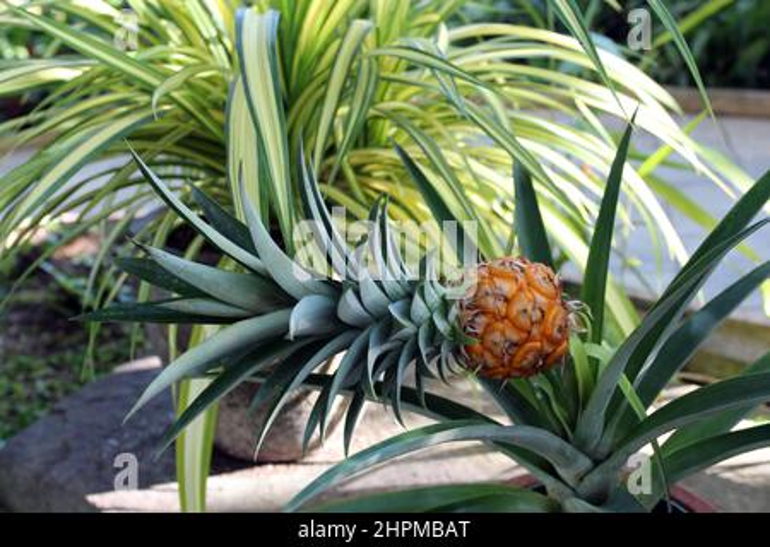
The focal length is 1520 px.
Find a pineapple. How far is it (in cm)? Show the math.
Position in the image: (341, 311)
Endpoints: (88, 315), (567, 332)
Size in pixels = √((567 - 88)² + (332 - 315)²) = 479 px
Real size ≈ 34.5 cm
Depth = focal length · real size / size in pixels = 1520 · 34.5 / 479 = 109.5 cm
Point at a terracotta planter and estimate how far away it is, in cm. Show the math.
Position in the image: (676, 496)
Endpoints: (510, 481), (716, 508)
Size in pixels = √((716 - 510)² + (508 - 481)²) = 208 px
Real size ≈ 18.8 cm
Depth = focal length · real size / size in pixels = 1520 · 18.8 / 208 = 137.4 cm
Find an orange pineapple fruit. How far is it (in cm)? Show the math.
Position in the image: (514, 318)
Endpoints: (510, 376), (519, 258)
Size in pixels = √((519 - 510)² + (376 - 258)²) = 118 px
Real size ≈ 8.5 cm
Depth = focal length · real size / size in pixels = 1520 · 8.5 / 118 = 109.5 cm
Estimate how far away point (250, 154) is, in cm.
145.0
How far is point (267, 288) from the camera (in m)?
1.103
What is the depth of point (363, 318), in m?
1.098
